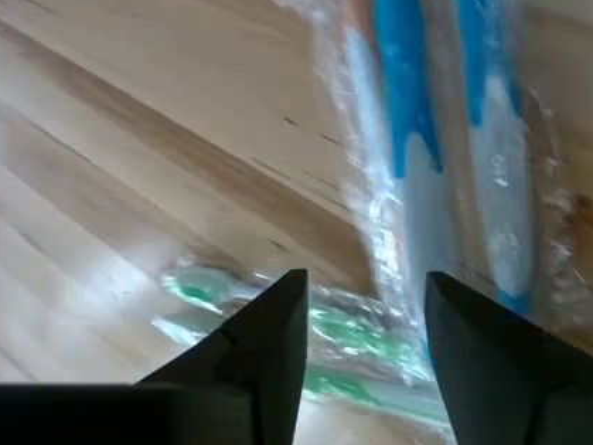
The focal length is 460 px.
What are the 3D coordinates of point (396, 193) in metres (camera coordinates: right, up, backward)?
(0.031, 0.009, -0.139)

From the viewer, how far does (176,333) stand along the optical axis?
0.217 meters

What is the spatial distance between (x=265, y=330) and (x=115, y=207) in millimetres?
184

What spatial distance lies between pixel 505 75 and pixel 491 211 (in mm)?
38

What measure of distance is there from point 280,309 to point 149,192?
0.495 feet

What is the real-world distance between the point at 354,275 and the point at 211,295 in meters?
0.068

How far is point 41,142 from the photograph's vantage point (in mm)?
256

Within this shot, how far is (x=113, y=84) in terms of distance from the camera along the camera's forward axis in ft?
0.681

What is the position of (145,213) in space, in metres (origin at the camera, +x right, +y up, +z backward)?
(-0.072, 0.004, -0.225)

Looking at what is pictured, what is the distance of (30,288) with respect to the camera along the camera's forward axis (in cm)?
32.4

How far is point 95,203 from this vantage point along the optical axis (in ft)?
0.805

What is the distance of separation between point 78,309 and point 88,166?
10.4 cm

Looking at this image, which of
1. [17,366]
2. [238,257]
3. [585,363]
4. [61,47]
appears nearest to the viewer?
[585,363]

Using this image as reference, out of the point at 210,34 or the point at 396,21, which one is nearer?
the point at 396,21

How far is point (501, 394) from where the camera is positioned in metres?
0.067

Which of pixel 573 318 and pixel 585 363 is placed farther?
pixel 573 318

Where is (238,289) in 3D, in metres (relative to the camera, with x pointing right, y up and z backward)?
(-0.024, -0.029, -0.198)

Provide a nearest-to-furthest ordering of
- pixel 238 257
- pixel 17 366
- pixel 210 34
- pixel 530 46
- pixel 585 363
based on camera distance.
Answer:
pixel 585 363 → pixel 530 46 → pixel 210 34 → pixel 238 257 → pixel 17 366

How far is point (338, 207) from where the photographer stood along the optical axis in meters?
0.160

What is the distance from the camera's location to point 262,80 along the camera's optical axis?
162 millimetres

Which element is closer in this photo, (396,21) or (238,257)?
(396,21)

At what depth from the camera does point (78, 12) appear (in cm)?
20.5

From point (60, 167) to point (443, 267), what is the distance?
211 mm
